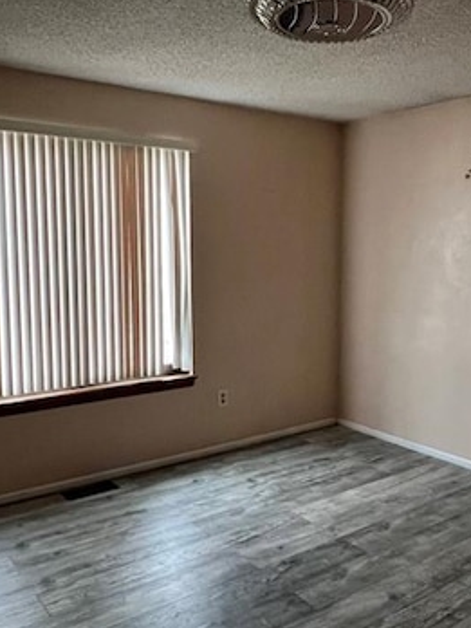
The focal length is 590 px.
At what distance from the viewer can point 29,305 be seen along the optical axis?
134 inches

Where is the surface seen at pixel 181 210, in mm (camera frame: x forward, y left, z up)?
(3885, 329, 684)

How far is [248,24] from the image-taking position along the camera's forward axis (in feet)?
8.19

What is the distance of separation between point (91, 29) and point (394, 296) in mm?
2664

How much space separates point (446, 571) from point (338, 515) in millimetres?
699

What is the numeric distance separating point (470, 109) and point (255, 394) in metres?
2.41

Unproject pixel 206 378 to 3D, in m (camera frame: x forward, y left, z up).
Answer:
(4.07, 0.17, -0.43)

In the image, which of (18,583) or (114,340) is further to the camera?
(114,340)

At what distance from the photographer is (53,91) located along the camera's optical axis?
11.0ft

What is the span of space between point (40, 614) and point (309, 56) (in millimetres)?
2716

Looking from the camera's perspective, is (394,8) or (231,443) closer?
(394,8)

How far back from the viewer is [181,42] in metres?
2.74

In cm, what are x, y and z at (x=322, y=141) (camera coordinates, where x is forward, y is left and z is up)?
(445, -69, 132)

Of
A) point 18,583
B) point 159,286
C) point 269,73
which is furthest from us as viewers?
point 159,286

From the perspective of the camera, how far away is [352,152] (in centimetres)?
446

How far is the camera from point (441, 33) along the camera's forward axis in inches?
98.8

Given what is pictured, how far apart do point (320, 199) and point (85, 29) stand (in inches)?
91.2

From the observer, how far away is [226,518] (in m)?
3.12

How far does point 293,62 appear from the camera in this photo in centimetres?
297

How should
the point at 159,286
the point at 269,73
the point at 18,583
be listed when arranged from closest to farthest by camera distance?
the point at 18,583
the point at 269,73
the point at 159,286

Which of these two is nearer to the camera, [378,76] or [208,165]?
[378,76]

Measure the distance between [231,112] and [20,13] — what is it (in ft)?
5.80

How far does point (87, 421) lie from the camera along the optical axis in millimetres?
3641
